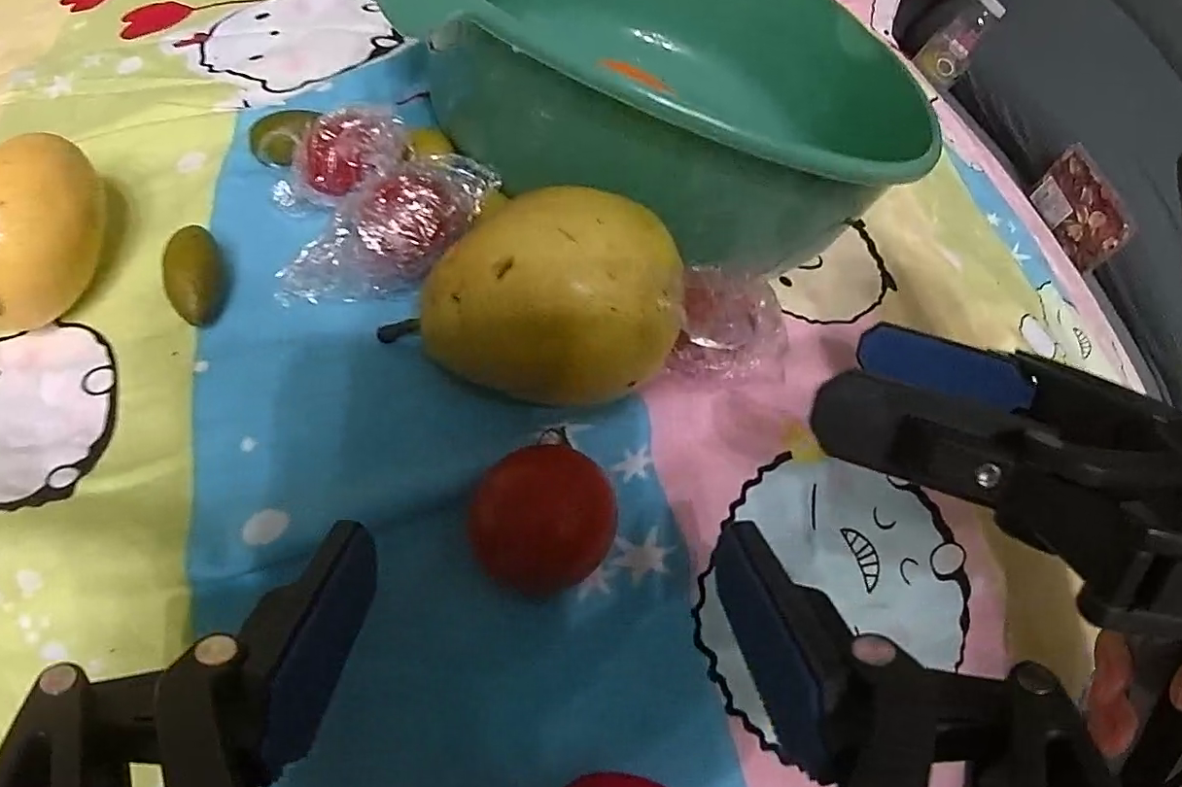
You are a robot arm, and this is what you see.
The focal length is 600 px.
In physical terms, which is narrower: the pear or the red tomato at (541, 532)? red tomato
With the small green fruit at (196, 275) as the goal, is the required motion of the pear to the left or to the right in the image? left
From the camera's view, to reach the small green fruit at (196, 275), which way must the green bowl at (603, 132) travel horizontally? left
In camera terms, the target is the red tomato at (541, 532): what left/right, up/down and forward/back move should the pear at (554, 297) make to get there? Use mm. 3 to the left, 48 down, 8 back
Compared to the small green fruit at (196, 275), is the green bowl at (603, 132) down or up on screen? up
